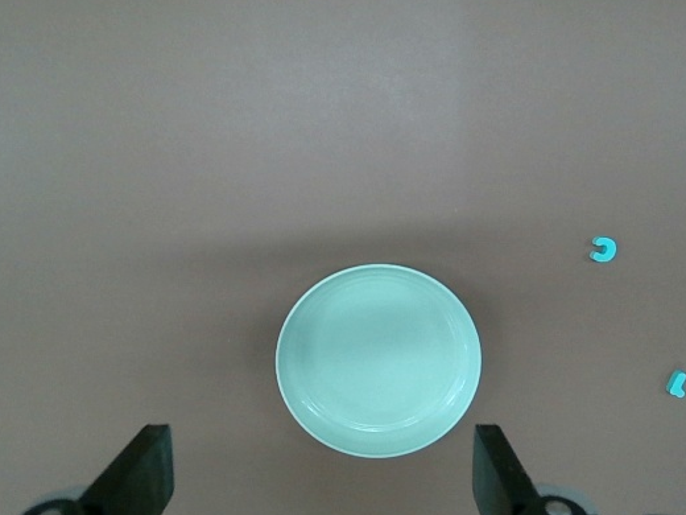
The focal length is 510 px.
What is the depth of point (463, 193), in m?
0.489
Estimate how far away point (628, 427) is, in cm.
53.2
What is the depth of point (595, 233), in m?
0.497
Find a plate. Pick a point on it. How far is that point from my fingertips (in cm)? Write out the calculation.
Where the fingertips would meet: at (324, 435), depth ≈ 16.4 cm
Plate: at (380, 347), depth ≈ 51.0 cm
Ahead = object depth − fingertip depth = 51.0 − 16.4 = 34.6 cm
Right of the fingertips ≈ 3.5 cm
Down from the fingertips ≈ 4.3 cm
Straight-line distance = √(ahead² + right² + down²) = √(34.6² + 3.5² + 4.3²) = 35.0 cm
